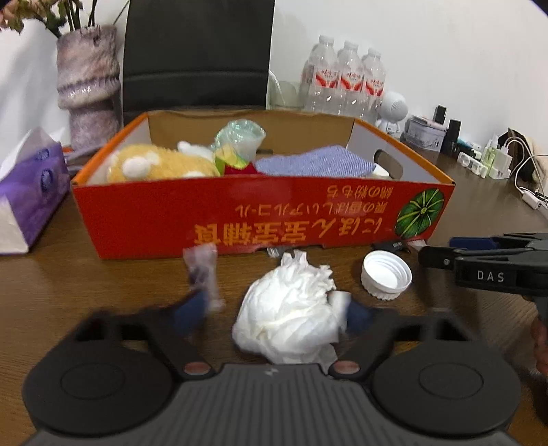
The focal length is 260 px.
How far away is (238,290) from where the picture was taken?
171 millimetres

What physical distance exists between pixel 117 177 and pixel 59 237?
0.348 feet

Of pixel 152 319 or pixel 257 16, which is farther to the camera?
pixel 257 16

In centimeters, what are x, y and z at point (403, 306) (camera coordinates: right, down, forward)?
(9.8, 5.6, 16.8)

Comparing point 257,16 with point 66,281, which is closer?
point 66,281

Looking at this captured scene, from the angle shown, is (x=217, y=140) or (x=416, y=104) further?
(x=416, y=104)

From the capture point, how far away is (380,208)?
194 mm

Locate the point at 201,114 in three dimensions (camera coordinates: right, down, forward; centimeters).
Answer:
(-9.9, -16.2, 32.1)

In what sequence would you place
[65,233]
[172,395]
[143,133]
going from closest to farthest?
[172,395]
[65,233]
[143,133]

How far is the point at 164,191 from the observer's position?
147 millimetres

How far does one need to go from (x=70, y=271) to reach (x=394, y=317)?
0.225m

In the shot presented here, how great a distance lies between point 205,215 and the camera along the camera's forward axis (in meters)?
0.166

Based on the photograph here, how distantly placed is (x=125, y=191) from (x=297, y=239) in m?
0.129

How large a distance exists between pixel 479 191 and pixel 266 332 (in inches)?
21.32

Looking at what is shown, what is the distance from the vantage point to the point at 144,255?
178 millimetres

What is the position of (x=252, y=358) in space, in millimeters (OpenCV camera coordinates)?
(-11, 71, 130)

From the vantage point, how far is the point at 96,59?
0.276m

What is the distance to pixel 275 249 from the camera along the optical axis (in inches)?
7.89

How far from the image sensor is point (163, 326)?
0.261 feet

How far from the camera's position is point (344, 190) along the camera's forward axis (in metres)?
0.174

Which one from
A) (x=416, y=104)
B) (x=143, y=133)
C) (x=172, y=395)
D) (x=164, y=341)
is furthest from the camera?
(x=416, y=104)

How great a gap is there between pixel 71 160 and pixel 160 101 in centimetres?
18.8

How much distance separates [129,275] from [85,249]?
0.063 m
